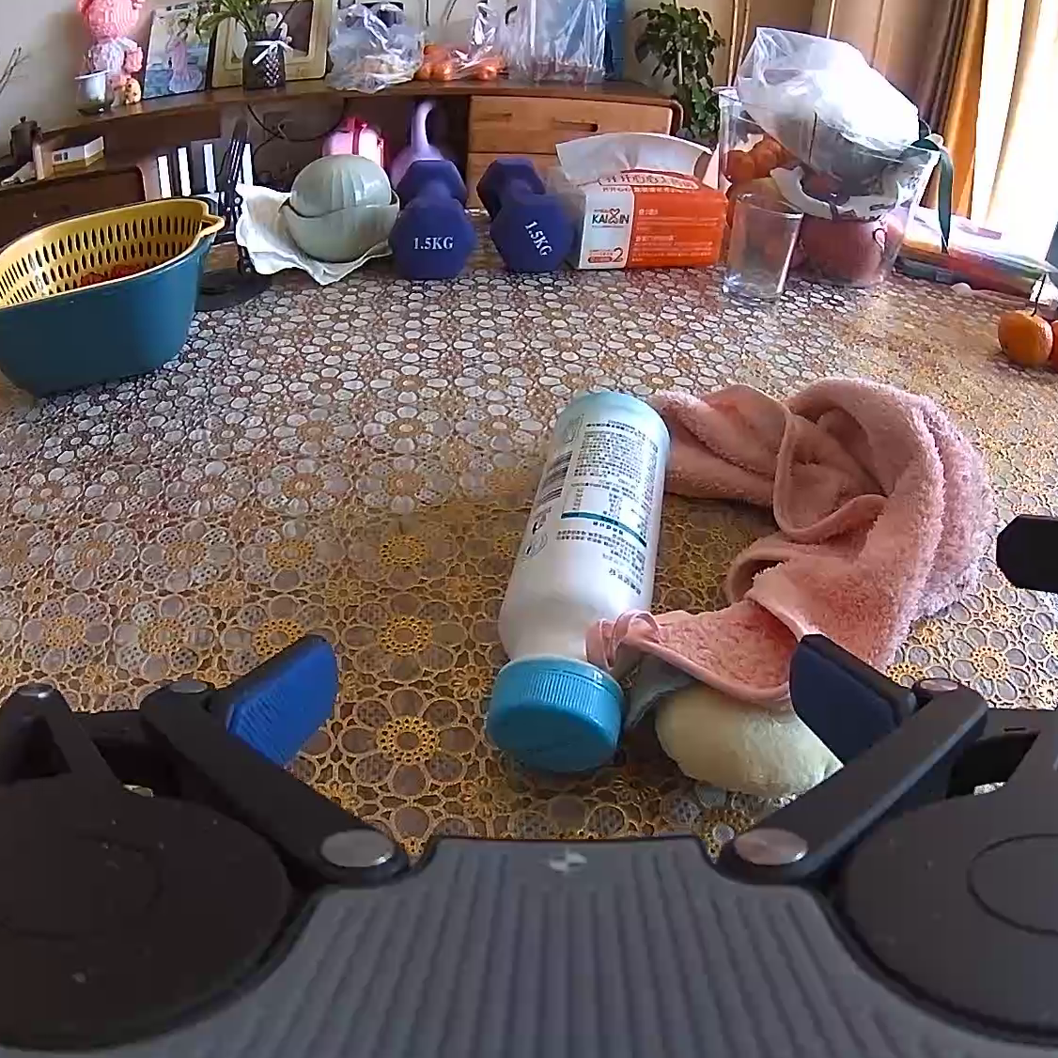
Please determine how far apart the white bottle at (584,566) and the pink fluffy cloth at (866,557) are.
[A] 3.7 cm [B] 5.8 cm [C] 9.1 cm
C
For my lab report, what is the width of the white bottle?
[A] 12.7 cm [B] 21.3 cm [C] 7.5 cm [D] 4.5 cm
D
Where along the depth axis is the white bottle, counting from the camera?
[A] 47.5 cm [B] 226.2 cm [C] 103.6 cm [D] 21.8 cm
D
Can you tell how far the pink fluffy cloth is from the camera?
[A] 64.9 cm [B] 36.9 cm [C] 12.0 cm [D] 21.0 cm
D
